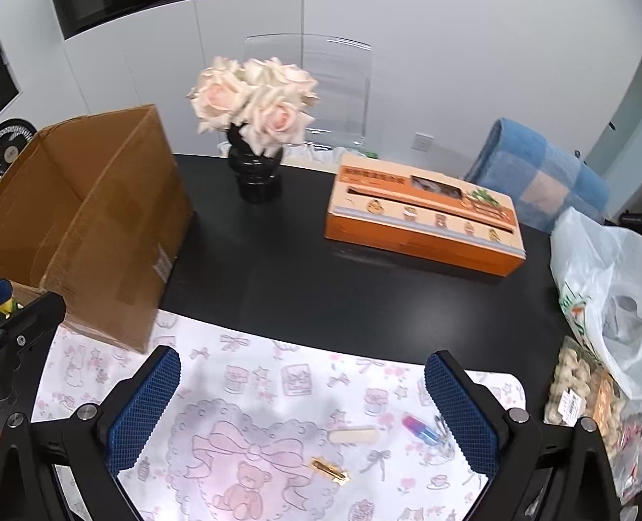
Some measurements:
The range from the camera to the spot at <367, 18> is 78.0 cm.
The image puts the spot at <511, 377> at a depth of 37.3 cm.
Seen from the camera, the spot at <394, 240> lies at a depth of 44.0 cm.
